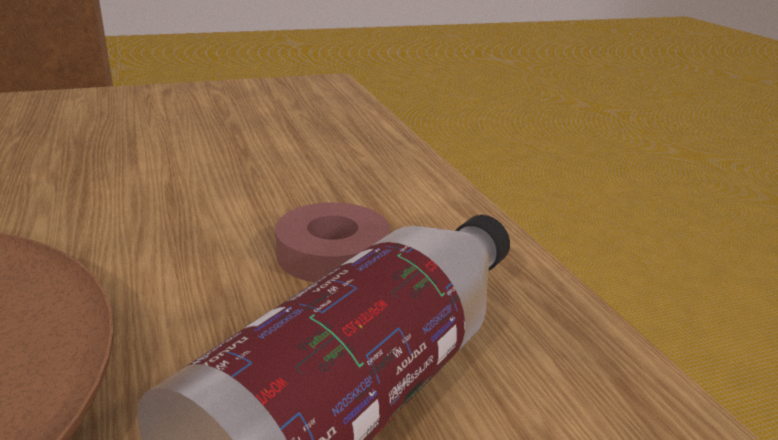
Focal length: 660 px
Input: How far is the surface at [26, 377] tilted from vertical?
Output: Approx. 90 deg
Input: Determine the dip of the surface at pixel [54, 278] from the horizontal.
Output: Approx. 33 deg
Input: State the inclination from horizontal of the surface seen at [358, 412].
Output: Approx. 74 deg
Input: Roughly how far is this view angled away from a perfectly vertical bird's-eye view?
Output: Approx. 63 deg
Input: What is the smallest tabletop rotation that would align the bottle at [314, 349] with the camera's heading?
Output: Approx. 34 deg
